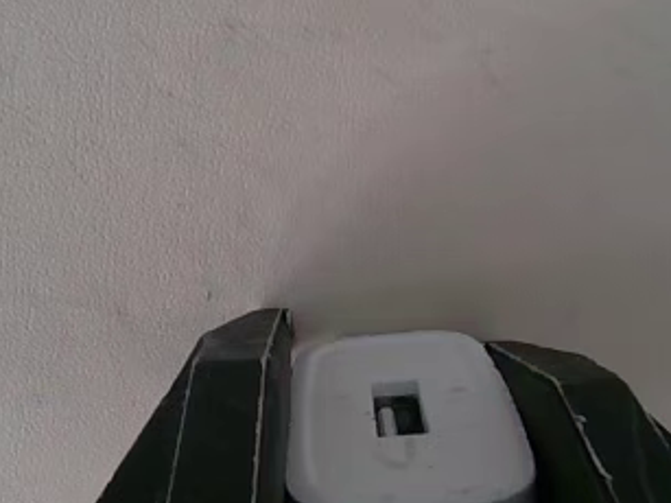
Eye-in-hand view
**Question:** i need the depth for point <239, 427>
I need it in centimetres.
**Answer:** 7.2

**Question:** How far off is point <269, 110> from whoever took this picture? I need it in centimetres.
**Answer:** 9.6

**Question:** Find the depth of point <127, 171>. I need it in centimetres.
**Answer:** 9.7

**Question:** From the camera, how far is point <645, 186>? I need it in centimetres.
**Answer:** 9.7

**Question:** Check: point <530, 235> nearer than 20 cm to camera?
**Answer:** Yes.

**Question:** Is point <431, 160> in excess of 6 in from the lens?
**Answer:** No.

